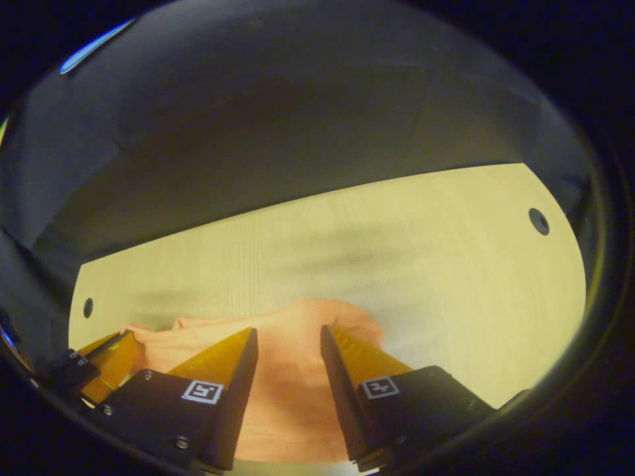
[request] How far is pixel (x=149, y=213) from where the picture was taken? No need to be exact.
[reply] 26 centimeters
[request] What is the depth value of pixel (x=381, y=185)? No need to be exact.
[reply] 31 centimeters
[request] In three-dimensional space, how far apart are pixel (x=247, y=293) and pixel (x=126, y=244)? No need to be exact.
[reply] 33 centimeters
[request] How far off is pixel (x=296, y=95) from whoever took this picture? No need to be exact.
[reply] 16 centimeters
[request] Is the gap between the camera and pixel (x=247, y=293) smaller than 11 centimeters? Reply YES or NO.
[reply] NO
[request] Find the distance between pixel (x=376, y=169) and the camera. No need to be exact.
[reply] 29 centimeters
